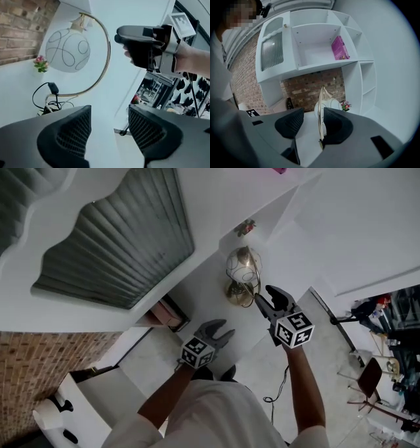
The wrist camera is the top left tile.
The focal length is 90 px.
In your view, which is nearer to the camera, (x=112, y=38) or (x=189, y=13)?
(x=112, y=38)

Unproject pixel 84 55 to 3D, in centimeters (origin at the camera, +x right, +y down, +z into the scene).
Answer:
(-5.4, -7.4, 23.2)

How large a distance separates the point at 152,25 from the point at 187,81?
158.3 centimetres

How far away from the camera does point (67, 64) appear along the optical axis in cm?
21.7

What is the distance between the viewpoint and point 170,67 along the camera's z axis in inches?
6.73

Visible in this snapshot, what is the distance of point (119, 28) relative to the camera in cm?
17.4

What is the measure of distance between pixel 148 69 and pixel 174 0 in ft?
5.03

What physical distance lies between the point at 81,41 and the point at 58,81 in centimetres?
46.4

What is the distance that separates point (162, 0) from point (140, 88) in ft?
4.80

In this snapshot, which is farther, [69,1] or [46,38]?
[46,38]

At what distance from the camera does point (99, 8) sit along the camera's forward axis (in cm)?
73.2

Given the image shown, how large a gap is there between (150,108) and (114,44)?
94.1 centimetres

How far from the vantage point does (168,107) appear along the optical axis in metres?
1.89

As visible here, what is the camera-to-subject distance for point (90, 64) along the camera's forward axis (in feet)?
3.07

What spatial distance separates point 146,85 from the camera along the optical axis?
1626 millimetres

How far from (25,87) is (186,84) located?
2521 millimetres

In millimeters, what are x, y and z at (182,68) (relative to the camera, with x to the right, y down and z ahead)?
(183, -25, 173)

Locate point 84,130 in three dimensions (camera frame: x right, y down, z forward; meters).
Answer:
(-0.022, 0.051, 0.099)

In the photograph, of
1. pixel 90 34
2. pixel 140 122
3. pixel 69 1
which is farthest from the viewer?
pixel 90 34

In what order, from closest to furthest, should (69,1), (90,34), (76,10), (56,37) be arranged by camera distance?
(56,37) → (69,1) → (76,10) → (90,34)

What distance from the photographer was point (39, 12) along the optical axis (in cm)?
38.7

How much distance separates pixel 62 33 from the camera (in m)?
0.19

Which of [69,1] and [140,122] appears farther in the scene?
[69,1]
